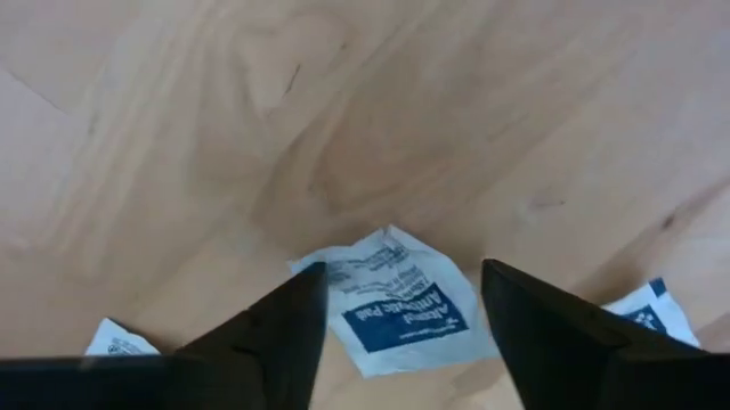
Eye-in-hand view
please estimate depth for the blue label at (392,302)
In millimetres, please.
Answer: 111 millimetres.
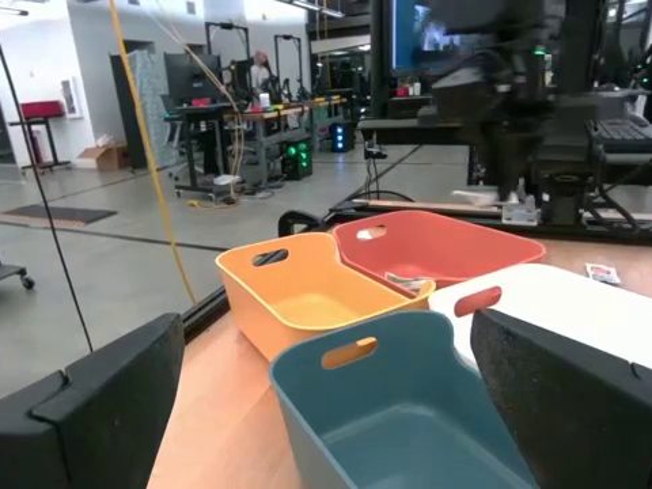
please estimate depth for the yellow bin at (307,288)
In millimetres, please.
Answer: 545 millimetres.
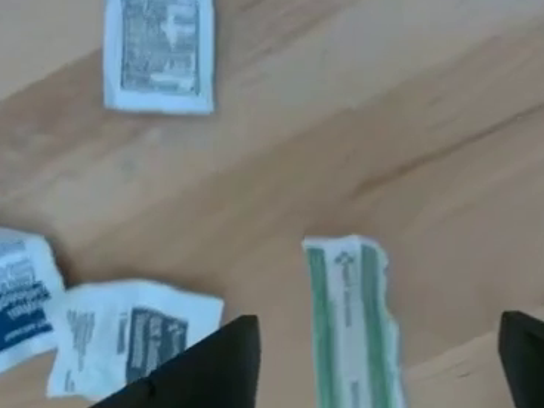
please estimate depth for the narrow grey-green wrapped strip at (357,349)
In millimetres, please.
Answer: 165 millimetres.
